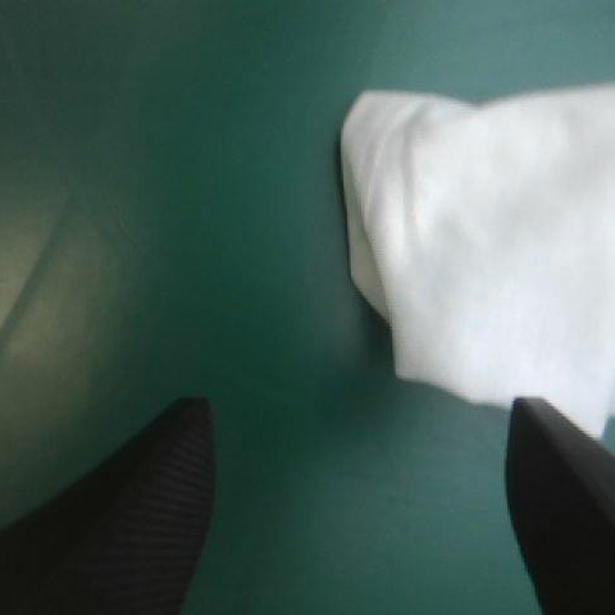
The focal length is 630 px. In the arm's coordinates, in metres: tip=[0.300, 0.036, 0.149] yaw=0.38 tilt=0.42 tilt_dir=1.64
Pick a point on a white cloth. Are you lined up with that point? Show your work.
White cloth: pixel (565, 246)
Spot straight below the gripper: (334, 391)
Error right in the image ≈ 0.064 m
Error up in the image ≈ 0.040 m
Image right, in the arm's axes = (cos(yaw), sin(yaw)) = (cos(0.38), sin(0.38)) = (0.929, 0.371)
Image up, in the arm's axes = (-sin(yaw), cos(yaw)) = (-0.371, 0.929)
Move = error right × image right + error up × image up = 0.064 × (0.929, 0.371) + 0.040 × (-0.371, 0.929) = (0.045, 0.061) m
New position = tip + move = (0.300, 0.036) + (0.045, 0.061) = (0.345, 0.097) m
Distance to move = √(0.045² + 0.061²) = 0.076 m
Lined up (within 0.02 m)? 0.076 ≥ 0.02, so no
